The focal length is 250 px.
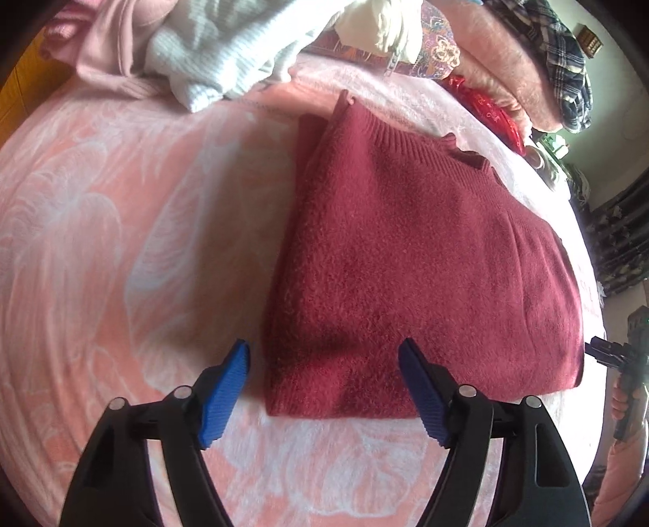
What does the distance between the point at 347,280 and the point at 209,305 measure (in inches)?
3.36

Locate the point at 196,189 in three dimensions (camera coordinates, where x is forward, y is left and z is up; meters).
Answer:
(0.170, 0.100, 0.068)

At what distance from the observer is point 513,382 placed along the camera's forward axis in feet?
0.49

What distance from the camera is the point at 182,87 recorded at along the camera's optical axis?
17.8 cm

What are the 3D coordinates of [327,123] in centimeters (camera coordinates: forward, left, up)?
(20.2, -0.4, 14.2)

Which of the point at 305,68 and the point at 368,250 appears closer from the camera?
the point at 368,250

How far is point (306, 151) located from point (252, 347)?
15.9 centimetres

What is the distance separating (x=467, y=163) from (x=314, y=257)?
0.928 feet

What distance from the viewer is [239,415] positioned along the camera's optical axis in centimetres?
12.5

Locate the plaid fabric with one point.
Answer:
[564,61]

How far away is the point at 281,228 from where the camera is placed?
6.99 inches

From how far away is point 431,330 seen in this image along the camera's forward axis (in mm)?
149

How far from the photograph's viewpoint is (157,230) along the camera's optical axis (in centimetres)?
14.9

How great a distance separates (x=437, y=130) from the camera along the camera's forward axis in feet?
1.05

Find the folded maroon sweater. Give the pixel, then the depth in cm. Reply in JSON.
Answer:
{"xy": [414, 260], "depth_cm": 16.5}

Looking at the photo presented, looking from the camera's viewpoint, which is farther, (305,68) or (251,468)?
(305,68)

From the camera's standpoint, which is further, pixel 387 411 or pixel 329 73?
pixel 329 73

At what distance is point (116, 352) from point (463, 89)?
0.84 meters

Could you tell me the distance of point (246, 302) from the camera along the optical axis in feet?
0.49
